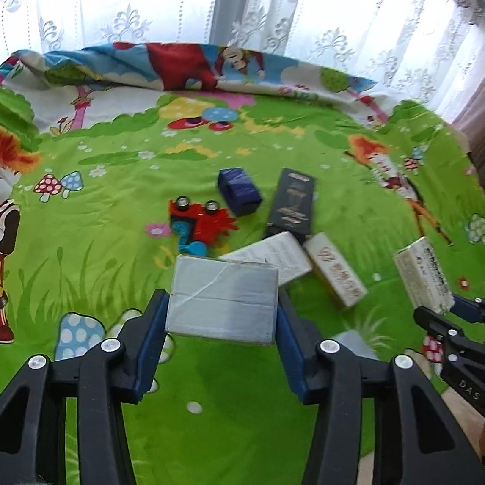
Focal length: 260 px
Give me the depth of the small grey box located at (219, 300).
A) 1.039 meters B) 0.099 meters C) 0.475 meters D) 0.217 meters
Answer: B
Does the small grey box located at (219, 300) have a width larger than 0.021 meters?
A) No B) Yes
Answer: B
For my lab report, what is the width of the blue box located at (238, 189)?
A) 0.034 meters B) 0.049 meters
Answer: A
how long is the blue box located at (238, 189) actually, not in the image
A) 0.053 meters B) 0.095 meters C) 0.171 meters D) 0.307 meters
Answer: A
i need the depth for the blue box located at (238, 189)
A) 0.148 meters B) 0.259 meters
Answer: B
